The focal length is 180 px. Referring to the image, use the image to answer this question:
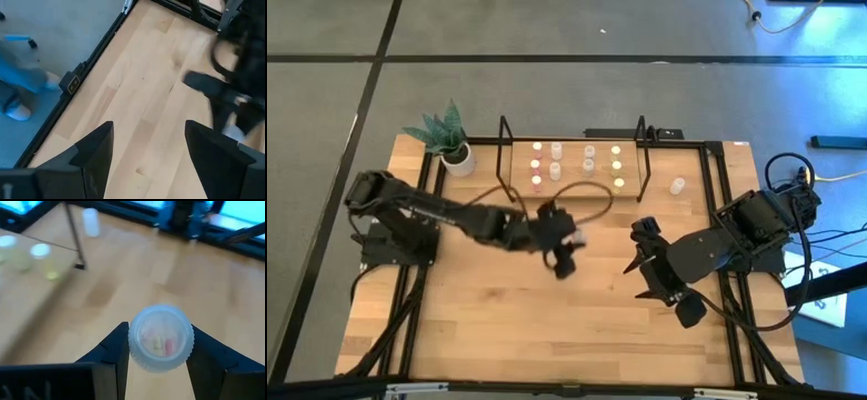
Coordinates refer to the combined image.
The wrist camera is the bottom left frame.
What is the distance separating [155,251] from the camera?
45.6 centimetres

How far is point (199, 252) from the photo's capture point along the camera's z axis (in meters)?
0.465

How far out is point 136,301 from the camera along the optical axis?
36.8 cm

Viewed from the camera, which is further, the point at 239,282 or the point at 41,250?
the point at 239,282

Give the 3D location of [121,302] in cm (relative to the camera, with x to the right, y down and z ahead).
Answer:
(-2.2, 0.5, 36.4)

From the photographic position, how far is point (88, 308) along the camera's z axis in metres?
0.354

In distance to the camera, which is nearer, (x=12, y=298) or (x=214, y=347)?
(x=214, y=347)

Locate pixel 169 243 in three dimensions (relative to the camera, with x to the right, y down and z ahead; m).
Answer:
(0.100, -0.154, 0.478)

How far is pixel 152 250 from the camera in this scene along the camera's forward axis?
0.460 metres

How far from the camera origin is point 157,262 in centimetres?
43.4

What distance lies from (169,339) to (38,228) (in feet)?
1.691

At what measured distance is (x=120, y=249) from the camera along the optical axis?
1.490 feet

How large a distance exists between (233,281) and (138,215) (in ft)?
1.041

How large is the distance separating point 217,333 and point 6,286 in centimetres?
39.1

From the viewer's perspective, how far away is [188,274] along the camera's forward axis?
1.369 feet

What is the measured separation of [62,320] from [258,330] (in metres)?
0.384

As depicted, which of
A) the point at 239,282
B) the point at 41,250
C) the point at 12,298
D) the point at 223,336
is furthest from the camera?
the point at 239,282
